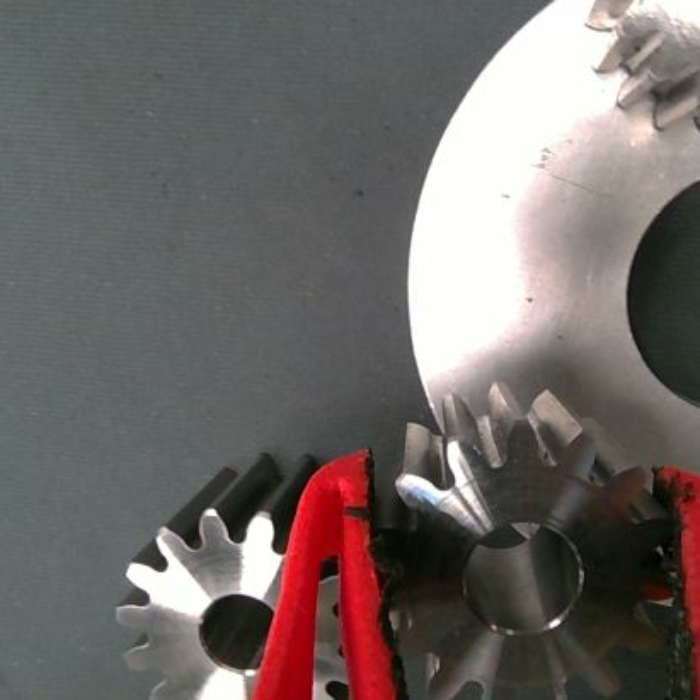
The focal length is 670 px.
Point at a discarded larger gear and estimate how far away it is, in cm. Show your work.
Location: (528, 573)
Opposite edges: (419, 552), (654, 552)
Span in the image = 654 − 419 = 235 px
True span ≈ 3.0 cm
Depth = focal length × true span ÷ span in the image = 670 × 3.0 ÷ 235 = 8.6 cm
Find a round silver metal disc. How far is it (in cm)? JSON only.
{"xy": [547, 186], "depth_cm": 12.8}
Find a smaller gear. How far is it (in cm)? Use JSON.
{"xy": [206, 578], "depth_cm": 12.1}
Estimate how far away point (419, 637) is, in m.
0.086
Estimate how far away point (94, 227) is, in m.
0.144
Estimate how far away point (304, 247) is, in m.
0.143
